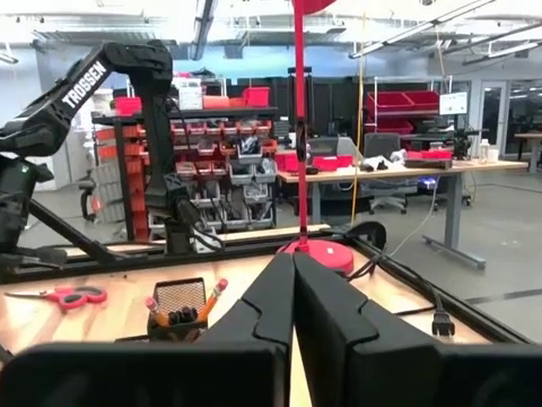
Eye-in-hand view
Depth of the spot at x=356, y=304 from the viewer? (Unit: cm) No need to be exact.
7 cm.
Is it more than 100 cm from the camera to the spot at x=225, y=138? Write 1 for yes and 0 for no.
1
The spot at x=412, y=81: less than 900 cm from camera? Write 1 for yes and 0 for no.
1
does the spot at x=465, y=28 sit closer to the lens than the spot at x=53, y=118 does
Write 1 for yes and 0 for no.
0
